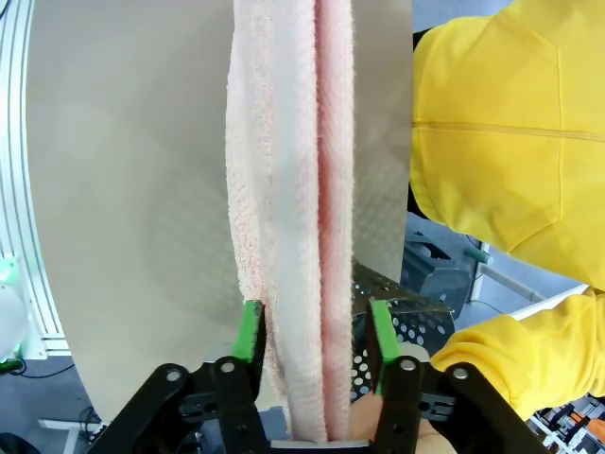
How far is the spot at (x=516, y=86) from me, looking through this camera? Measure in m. 0.327m.
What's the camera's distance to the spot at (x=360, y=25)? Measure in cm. 45.2cm.
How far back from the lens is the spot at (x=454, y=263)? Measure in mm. 1318mm.
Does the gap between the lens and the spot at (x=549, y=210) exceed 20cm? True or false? True.
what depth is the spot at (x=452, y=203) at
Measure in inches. 20.0in.
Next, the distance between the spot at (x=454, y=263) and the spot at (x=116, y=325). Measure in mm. 1247mm.
